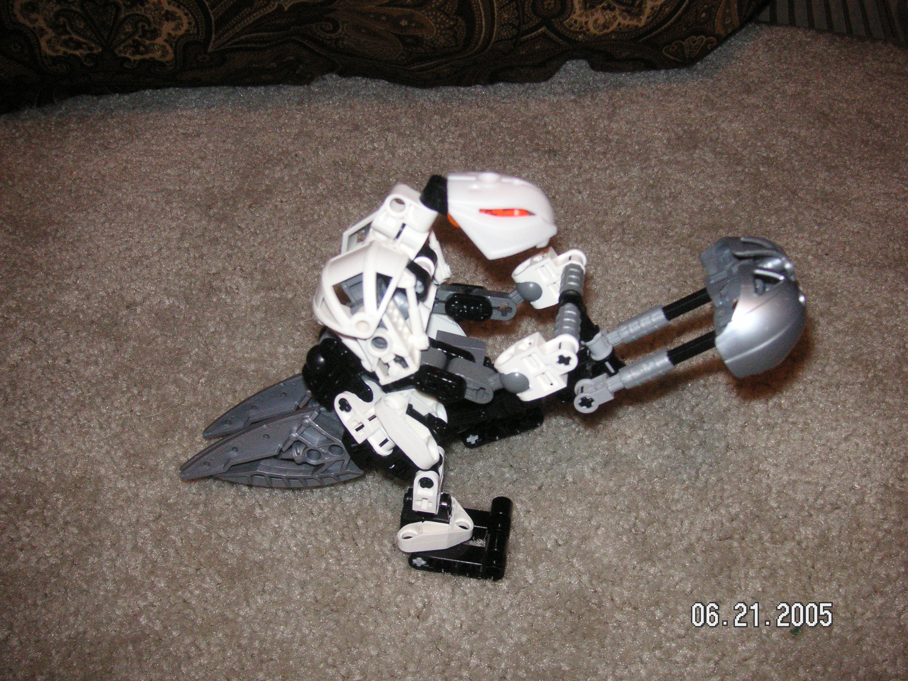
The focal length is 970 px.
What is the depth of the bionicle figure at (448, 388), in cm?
32.1
